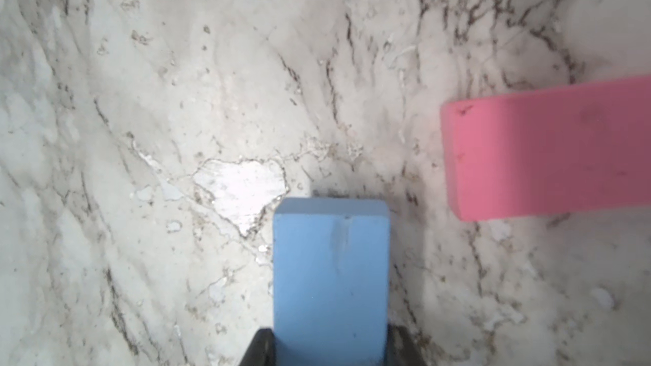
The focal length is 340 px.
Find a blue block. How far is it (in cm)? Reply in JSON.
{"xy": [332, 236], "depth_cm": 8.2}
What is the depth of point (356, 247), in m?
0.082
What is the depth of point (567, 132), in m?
0.082
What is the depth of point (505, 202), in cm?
8.5
